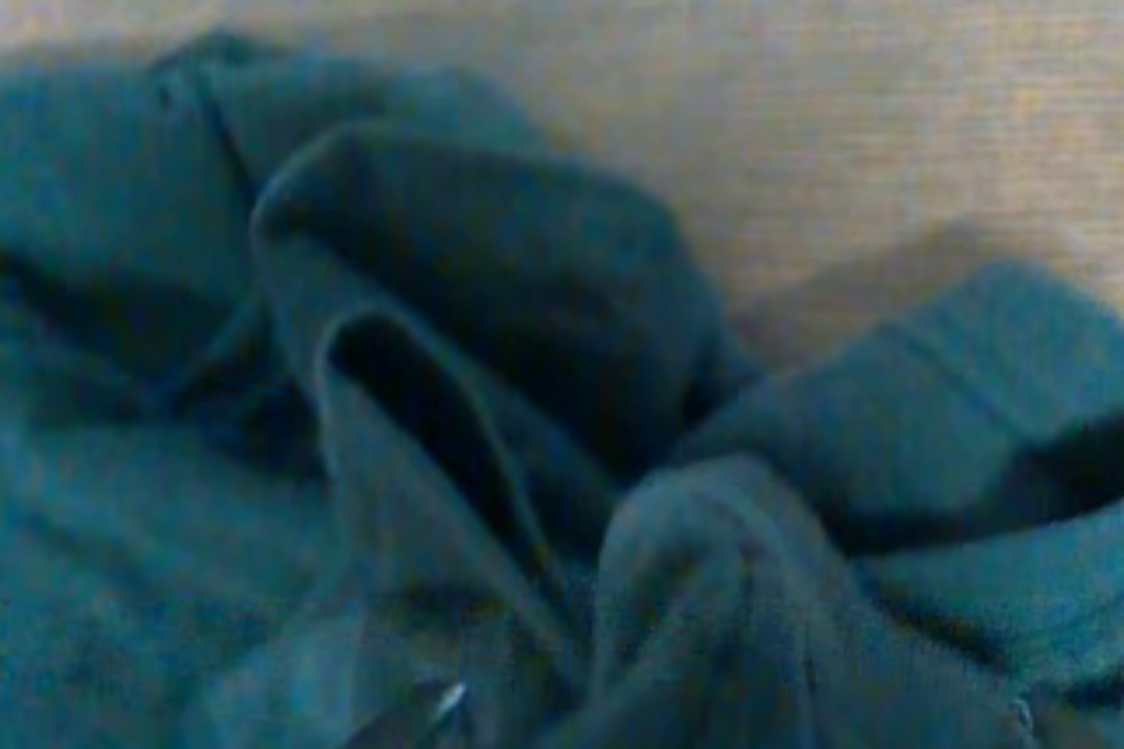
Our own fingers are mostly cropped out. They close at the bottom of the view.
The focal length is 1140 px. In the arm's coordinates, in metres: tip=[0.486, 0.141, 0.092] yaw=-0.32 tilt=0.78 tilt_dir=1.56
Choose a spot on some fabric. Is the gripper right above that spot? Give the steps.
Fabric: at (12, 698)
Spot straight below the gripper: (905, 719)
Offset right in the image: about -0.183 m
Offset up in the image: about 0.002 m
Image right, in the arm's axes = (cos(yaw), sin(yaw)) = (cos(-0.32), sin(-0.32)) = (0.949, -0.315)
Image up, in the arm's axes = (-sin(yaw), cos(yaw)) = (0.315, 0.949)
Move = offset right * image right + offset up * image up = -0.183 * (0.949, -0.315) + 0.002 * (0.315, 0.949) = (-0.173, 0.060) m
Goal = tip + move = (0.486, 0.141) + (-0.173, 0.060) = (0.313, 0.201) m
Distance to move = sqrt((-0.173)^2 + 0.060^2) = 0.183 m
Lined up (within 0.02 m)? 0.183 >= 0.02, so no
